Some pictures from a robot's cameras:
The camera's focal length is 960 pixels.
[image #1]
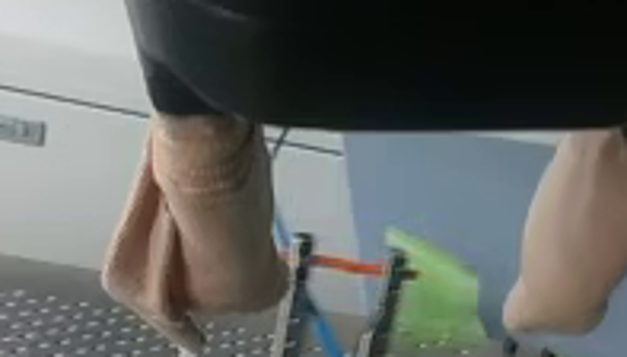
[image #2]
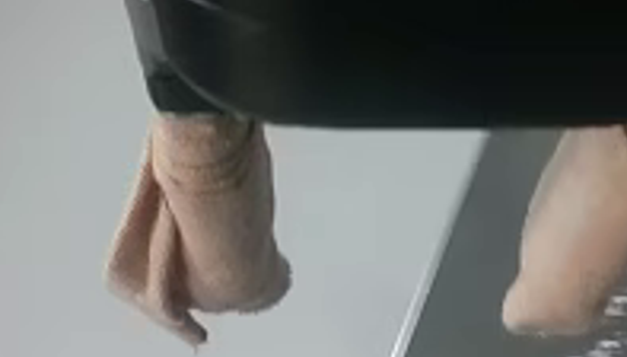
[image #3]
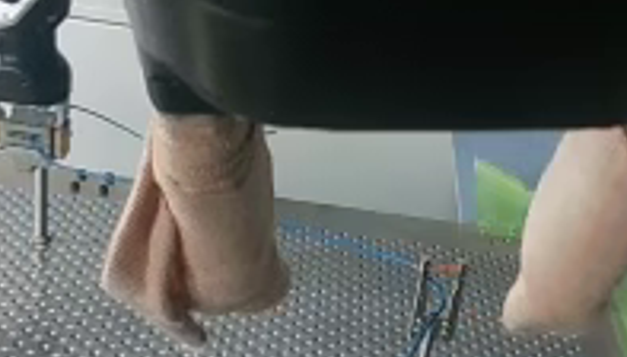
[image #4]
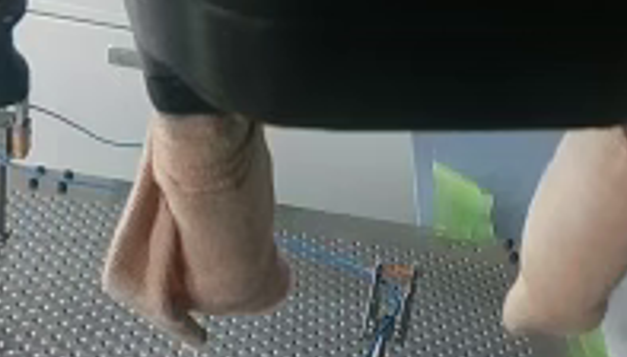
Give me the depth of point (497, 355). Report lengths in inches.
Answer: 35.2
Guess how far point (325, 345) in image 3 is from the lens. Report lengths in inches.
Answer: 33.0
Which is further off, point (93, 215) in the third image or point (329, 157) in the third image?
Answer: point (329, 157) in the third image
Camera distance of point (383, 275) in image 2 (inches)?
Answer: 15.4
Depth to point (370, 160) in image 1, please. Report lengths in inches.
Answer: 42.8
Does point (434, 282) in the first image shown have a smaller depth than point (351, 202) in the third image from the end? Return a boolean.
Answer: False
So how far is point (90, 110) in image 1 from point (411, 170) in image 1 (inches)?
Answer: 14.3
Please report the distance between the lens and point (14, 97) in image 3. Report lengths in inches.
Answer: 31.5
